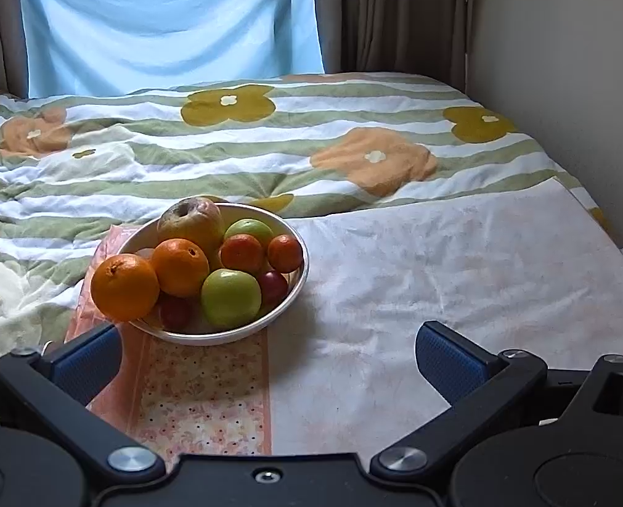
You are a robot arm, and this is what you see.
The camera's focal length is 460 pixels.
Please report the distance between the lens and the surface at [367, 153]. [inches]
That's 41.2 inches.
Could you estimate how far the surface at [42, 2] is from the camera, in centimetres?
I'd say 126.5 centimetres.
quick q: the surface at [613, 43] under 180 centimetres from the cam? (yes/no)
yes
